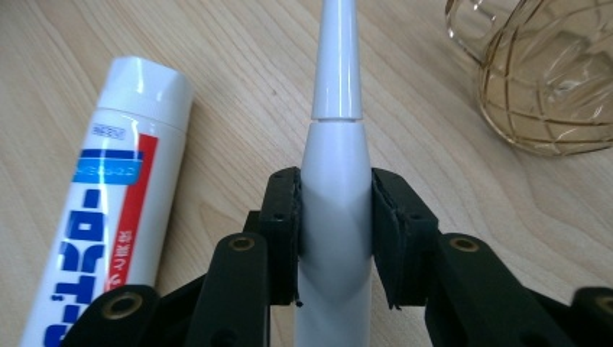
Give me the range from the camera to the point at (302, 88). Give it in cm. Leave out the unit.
16.5
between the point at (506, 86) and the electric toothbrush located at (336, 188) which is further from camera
point at (506, 86)
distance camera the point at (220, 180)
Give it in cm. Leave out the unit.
15.8
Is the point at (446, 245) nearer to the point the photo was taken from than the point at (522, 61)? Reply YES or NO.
YES.
